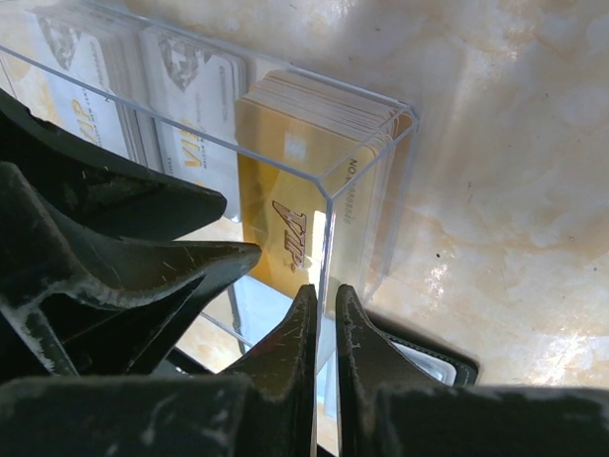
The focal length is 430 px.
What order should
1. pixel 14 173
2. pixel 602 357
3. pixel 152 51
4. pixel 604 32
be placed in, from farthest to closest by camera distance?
pixel 152 51 > pixel 602 357 > pixel 604 32 > pixel 14 173

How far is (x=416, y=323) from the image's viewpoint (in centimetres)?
20.6

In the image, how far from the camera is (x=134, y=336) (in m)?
0.135

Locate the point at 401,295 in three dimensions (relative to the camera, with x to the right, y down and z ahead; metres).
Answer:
(0.047, 0.032, 0.202)

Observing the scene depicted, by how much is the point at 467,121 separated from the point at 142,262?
0.109 m

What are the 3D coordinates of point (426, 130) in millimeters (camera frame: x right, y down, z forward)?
(44, -35, 150)

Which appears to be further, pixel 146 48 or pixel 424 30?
pixel 146 48

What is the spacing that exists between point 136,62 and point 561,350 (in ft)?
0.732

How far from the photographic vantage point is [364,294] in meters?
0.211

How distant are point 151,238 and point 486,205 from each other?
0.121 metres

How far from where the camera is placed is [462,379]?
0.201 meters

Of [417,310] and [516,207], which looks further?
[417,310]

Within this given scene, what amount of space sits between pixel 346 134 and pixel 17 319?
96 mm

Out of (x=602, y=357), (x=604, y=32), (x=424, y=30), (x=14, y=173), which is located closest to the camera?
(x=14, y=173)

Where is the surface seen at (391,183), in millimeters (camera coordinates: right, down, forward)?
(36, -18, 171)

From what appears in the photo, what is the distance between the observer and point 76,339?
0.123 metres

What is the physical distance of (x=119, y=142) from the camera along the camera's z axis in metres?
0.217

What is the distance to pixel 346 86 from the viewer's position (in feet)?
0.518

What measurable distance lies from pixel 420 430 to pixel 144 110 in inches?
8.12

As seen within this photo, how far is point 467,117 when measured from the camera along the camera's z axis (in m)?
0.139

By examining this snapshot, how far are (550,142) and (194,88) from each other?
0.147 metres

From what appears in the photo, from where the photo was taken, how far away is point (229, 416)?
32 mm

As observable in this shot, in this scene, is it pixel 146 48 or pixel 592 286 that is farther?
pixel 146 48
